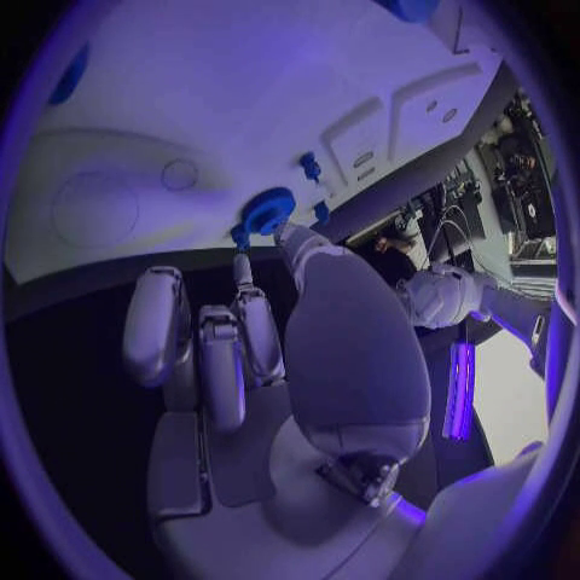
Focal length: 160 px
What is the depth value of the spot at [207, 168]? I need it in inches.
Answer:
Roughly 3.6 inches
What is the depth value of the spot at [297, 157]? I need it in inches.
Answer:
Roughly 4.8 inches
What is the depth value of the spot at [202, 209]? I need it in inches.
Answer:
Roughly 4.9 inches
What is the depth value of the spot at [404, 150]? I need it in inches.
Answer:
Roughly 5.8 inches
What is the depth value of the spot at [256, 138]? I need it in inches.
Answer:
Roughly 3.5 inches
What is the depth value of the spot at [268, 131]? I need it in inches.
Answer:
Roughly 3.4 inches
